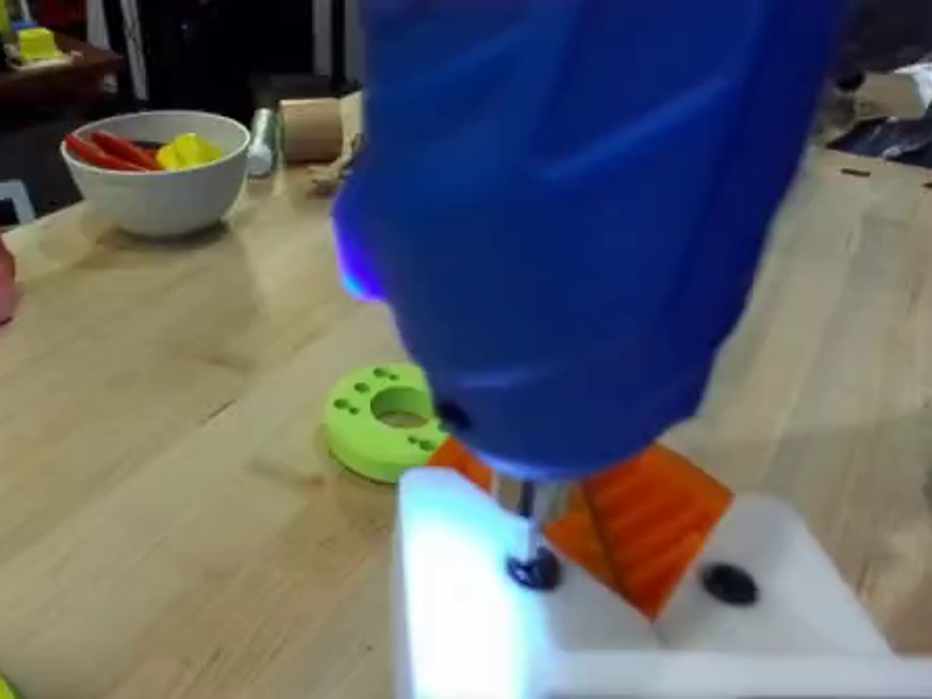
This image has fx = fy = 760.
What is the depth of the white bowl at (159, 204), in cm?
59.3
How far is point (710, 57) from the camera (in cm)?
7.4
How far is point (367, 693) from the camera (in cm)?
31.1
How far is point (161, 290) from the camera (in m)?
0.575
